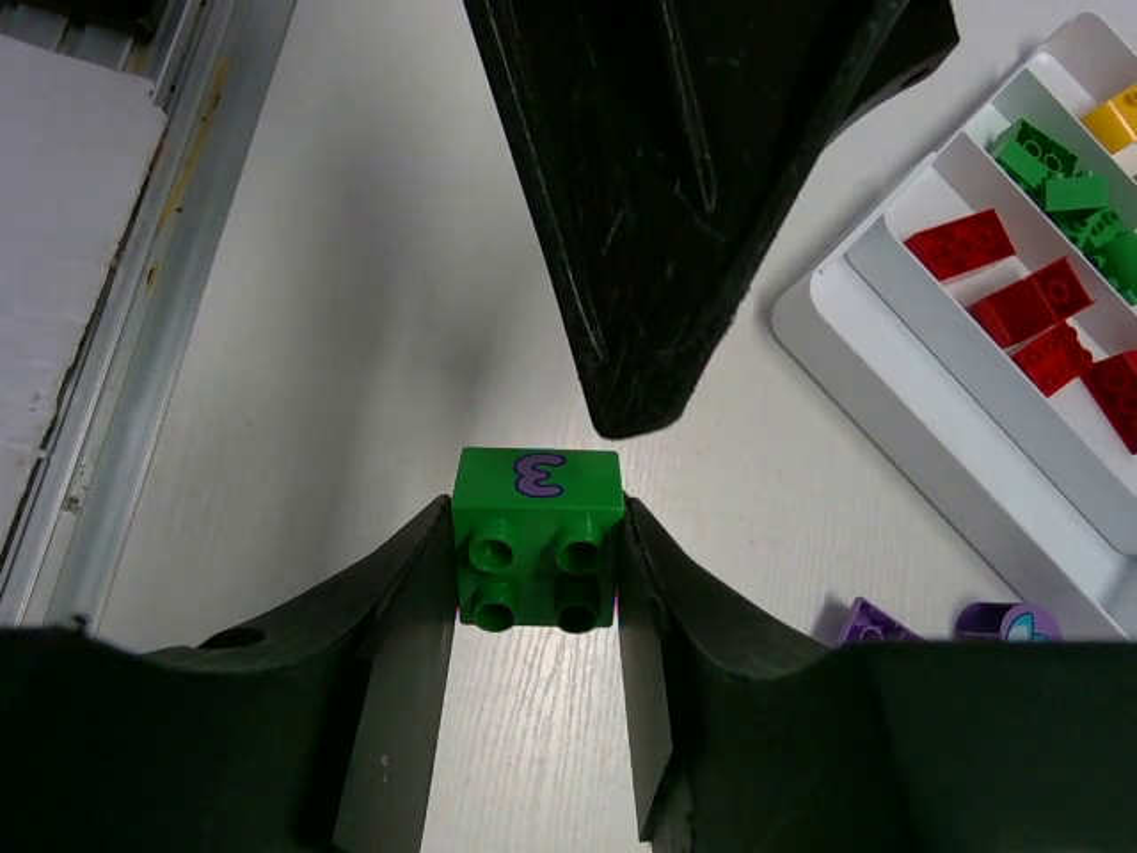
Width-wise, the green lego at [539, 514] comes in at 29 millimeters.
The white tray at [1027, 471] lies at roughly 412 millimeters from the camera.
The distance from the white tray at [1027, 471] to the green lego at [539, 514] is 401 millimeters.
